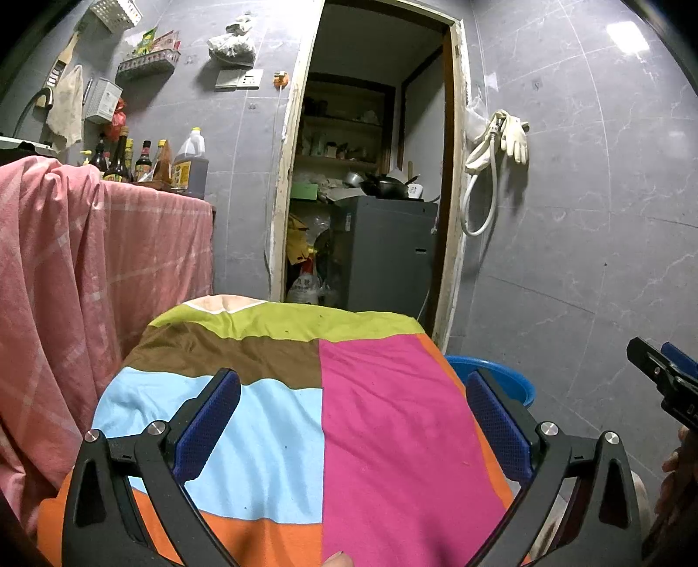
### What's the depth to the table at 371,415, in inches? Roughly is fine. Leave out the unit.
10

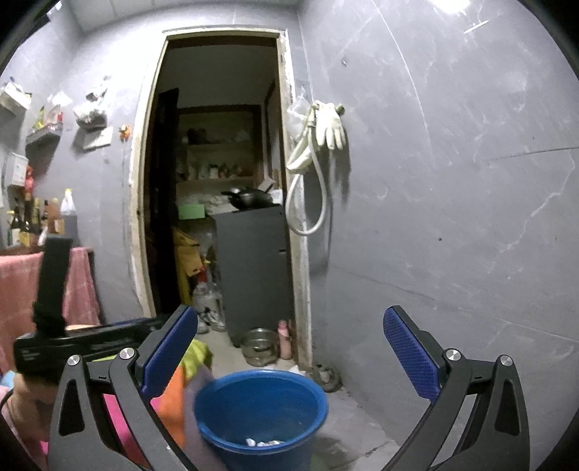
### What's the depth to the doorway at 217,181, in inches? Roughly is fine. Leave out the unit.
81

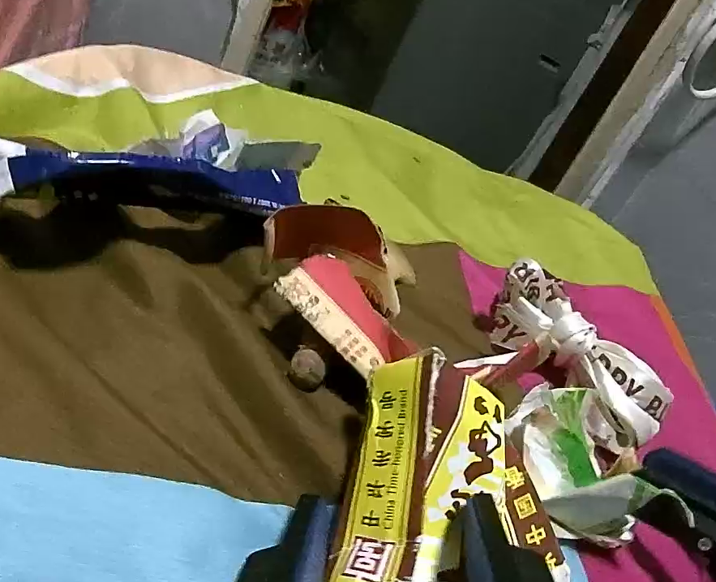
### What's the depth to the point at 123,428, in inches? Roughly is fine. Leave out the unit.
4

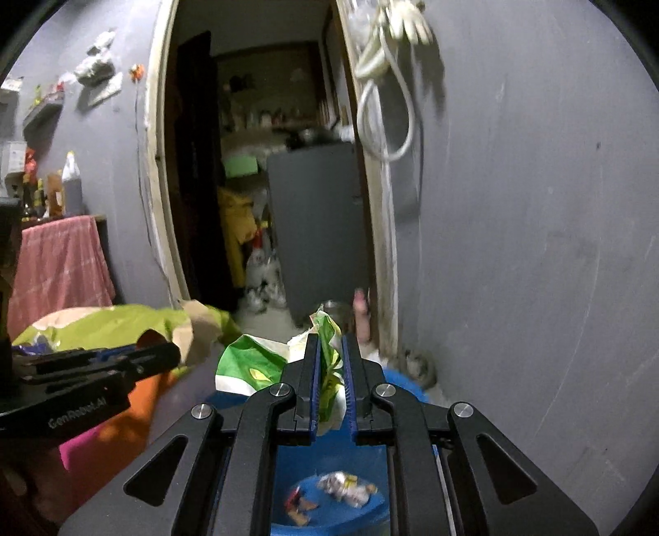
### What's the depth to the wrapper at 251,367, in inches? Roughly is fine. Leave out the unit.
4

